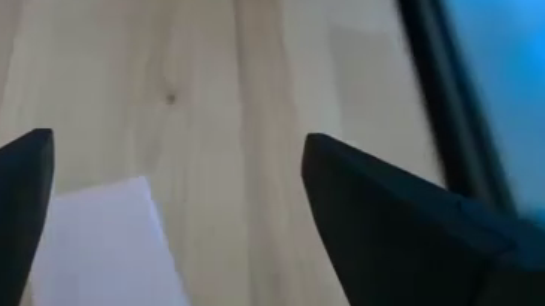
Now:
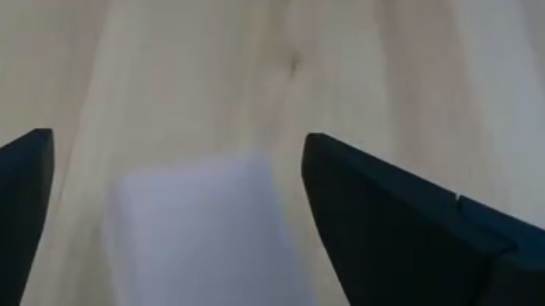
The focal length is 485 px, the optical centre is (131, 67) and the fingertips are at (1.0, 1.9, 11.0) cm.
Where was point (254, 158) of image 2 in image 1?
[140, 182]
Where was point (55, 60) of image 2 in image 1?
out of view
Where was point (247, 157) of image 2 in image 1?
[136, 185]
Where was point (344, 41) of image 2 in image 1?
[208, 82]
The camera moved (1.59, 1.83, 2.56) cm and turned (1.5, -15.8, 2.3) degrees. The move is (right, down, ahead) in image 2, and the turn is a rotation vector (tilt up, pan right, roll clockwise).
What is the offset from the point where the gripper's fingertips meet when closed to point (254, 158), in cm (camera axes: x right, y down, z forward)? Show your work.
In image 1: (140, 182)
Lens distortion: small
Without the rotation = (140, 182) rotated by (-1.5, 15.8, -2.3) degrees = (284, 198)
Parallax in y = 198 - 158 = 40 px
Pixels from centre = 198 - 67 = 131 px
Depth = (focal length * move down - pixels from centre * move ahead) / parallax = (485 * 1.83 - 131 * 2.56) / 40 = (887.55 - 335.36) / 40 = 552.19 / 40 = 13.8 cm
Right of the camera = (x - centre x) * depth / focal length = (254 - 131) * 13.8 / 485 = 3.5 cm
Down from the camera = (y - centre y) * depth / focal length = (158 - 67) * 13.8 / 485 = 2.6 cm
Offset = (right, down, depth) - fingertips = (3.5, 2.6, 13.8) - (1.0, 1.9, 11.0) = (2.5, 0.7, 2.8) cm
Between the fingers? no
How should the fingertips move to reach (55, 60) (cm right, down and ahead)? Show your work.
In image 1: out of view, so can't triangulate
Depth ≈ 16.7 cm
Right of the camera = (x - centre x) * depth / focal length = (55 - 131) * 16.7 / 485 = -2.6 cm
Down from the camera = (y - centre y) * depth / focal length = (60 - 67) * 16.7 / 485 = -0.2 cm
Offset = (right, down, depth) - fingertips = (-2.6, -0.2, 16.7) - (1.0, 1.9, 11.0) = (-3.6, -2.1, 5.7) cm
Between the fingers? no
